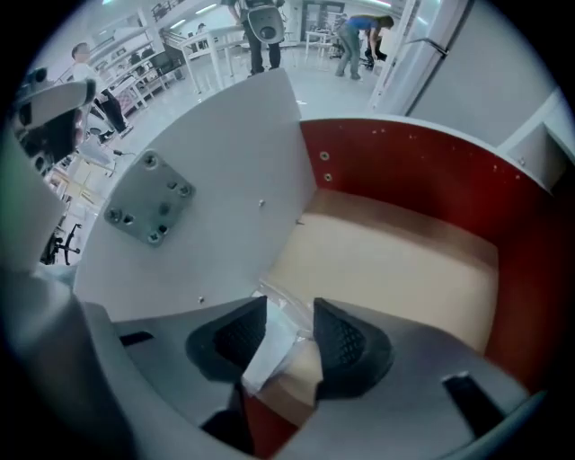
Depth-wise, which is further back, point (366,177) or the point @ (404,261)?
point (366,177)

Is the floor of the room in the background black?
No, it's whitish.

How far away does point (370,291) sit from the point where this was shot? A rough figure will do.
about 11 cm

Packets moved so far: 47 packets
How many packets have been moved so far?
So far, 47 packets have been moved.

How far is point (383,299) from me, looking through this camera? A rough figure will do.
about 10 cm

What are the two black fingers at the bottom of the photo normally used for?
They are used for gripping and holding objects.

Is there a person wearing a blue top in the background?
Yes, a person in a blue top is bending over in the background.

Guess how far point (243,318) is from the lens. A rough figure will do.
about 7 cm

